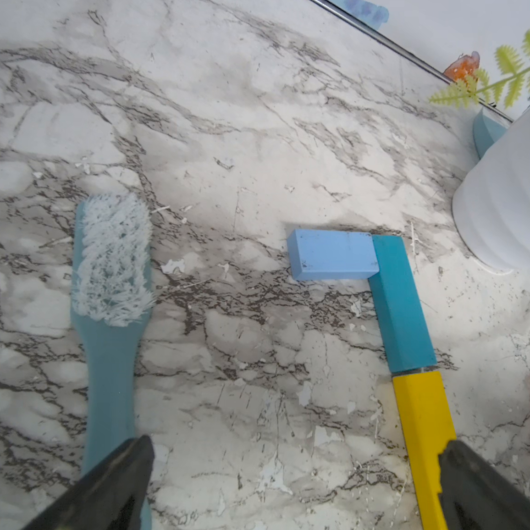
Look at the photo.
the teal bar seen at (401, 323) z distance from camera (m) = 0.206
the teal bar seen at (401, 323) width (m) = 0.030
